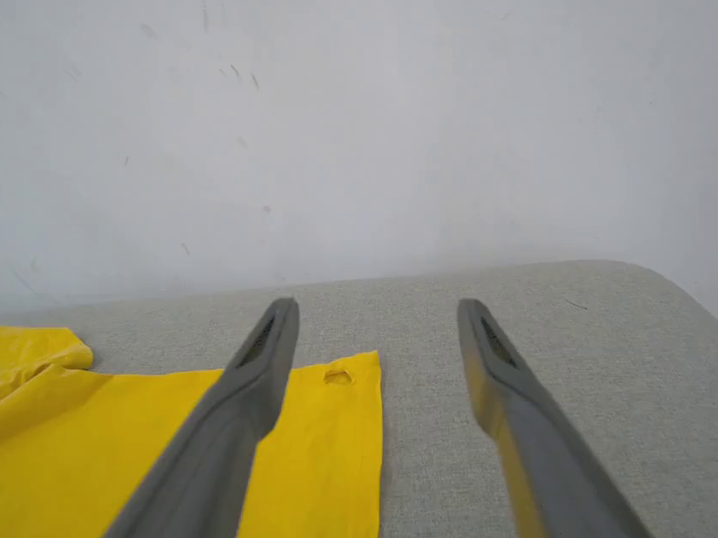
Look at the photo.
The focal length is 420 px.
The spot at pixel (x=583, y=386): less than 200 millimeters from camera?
No
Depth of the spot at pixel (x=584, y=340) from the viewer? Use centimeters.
About 34.3 centimeters
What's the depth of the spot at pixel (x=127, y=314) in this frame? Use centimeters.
About 44.3 centimeters
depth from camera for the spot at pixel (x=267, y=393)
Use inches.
About 3.3 inches
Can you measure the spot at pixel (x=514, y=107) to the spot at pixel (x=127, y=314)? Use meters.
About 0.483 meters
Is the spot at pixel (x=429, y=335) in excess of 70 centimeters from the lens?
No
